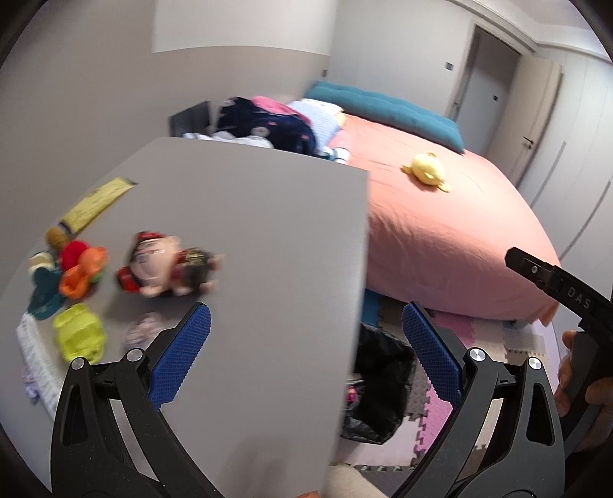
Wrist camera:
- nearer to lens (the spot at 456,149 / the spot at 327,54): the spot at 456,149
- nearer item, the spot at 449,247 vs the spot at 304,228: the spot at 304,228
- the spot at 443,316 camera distance: 1.067 m
- the spot at 121,224 depth (from camera): 0.250 m
- the spot at 415,331 distance from viewpoint: 0.094 m
- est. distance the spot at 449,247 to the spot at 121,224: 0.997 m
- est. distance the spot at 456,149 to the spot at 415,331: 2.128 m
